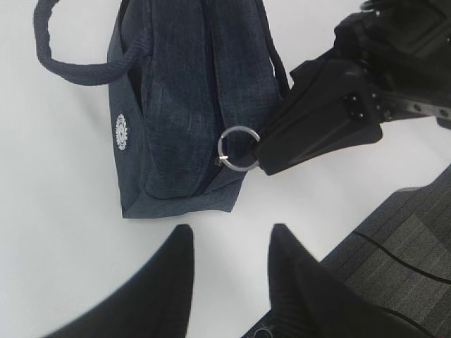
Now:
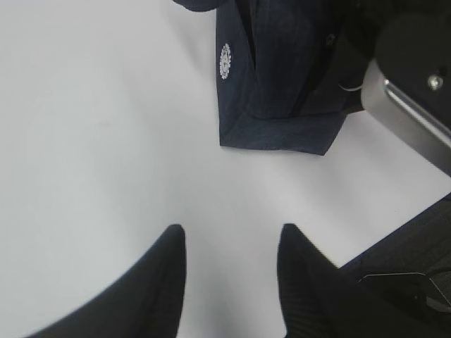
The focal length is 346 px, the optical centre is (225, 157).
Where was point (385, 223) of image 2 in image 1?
hidden
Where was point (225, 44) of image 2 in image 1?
[120, 114]
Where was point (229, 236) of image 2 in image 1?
hidden
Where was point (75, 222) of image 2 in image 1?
out of view
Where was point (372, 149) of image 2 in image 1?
[276, 203]
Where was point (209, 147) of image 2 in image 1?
[112, 218]
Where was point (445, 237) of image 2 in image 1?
[360, 248]
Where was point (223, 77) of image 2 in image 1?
[121, 147]
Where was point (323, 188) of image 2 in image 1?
[233, 249]
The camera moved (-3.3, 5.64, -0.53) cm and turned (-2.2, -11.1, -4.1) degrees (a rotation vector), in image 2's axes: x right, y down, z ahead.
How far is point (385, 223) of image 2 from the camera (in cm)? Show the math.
In image 1: hidden, so can't triangulate
Estimated depth ~ 37.8 cm
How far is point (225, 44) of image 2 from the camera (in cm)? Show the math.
In image 1: (120, 114)
Lens distortion: small
With the camera's turn undone = (120, 114) rotated by (2.2, 11.1, 4.1) degrees = (193, 97)
Disparity in y = 97 - 44 = 53 px
Pixels from centre = 97 - 157 = -60 px
Depth = (focal length * move down - pixels from centre * move ahead) / disparity = (346 * 5.64 - (-60) * (-0.53)) / 53 = (1951.44 - 31.8) / 53 = 1919.64 / 53 = 36.2 cm
